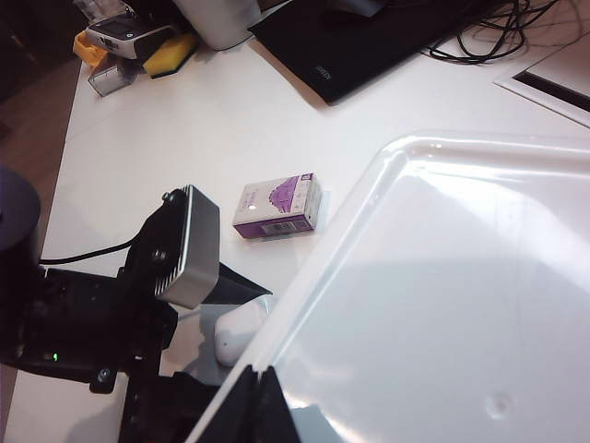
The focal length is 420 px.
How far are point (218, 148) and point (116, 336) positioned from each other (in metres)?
0.356

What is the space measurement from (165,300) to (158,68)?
0.734 meters

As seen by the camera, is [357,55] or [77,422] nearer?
[77,422]

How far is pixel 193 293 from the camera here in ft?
0.712

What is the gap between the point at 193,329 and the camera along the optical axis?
1.179 ft

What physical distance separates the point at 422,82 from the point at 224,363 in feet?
1.197

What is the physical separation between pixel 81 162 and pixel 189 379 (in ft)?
1.889

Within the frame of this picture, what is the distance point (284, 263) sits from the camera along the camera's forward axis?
369mm

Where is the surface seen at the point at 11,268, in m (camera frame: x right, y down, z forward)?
(-0.140, 0.023, 0.204)

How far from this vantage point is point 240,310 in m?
0.327

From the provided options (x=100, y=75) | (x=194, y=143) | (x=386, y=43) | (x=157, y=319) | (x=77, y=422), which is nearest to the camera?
(x=157, y=319)

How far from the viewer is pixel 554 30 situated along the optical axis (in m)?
0.444

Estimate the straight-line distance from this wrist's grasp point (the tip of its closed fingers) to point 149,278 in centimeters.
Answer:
14.3

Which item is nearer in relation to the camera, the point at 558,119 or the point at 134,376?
the point at 134,376

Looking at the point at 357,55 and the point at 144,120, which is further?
the point at 144,120

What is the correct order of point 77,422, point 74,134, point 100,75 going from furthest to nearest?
point 100,75, point 74,134, point 77,422

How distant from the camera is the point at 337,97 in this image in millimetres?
512

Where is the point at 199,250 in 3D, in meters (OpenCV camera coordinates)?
(-0.052, 0.016, 0.216)

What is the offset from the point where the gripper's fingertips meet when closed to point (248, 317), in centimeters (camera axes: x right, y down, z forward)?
(-3.0, 3.7, 22.2)

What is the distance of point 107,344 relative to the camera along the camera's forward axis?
23.9 centimetres

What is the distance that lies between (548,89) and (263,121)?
32.7 centimetres

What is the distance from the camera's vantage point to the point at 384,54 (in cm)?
51.3

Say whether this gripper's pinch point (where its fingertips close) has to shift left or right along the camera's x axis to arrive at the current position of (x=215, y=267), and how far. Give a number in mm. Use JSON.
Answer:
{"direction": "left", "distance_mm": 36}

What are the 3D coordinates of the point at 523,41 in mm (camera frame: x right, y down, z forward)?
(240, -192, 453)

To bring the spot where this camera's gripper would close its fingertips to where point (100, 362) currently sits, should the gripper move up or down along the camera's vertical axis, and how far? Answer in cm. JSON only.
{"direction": "down", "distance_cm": 4.3}

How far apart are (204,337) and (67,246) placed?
0.955ft

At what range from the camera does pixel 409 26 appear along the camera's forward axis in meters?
0.531
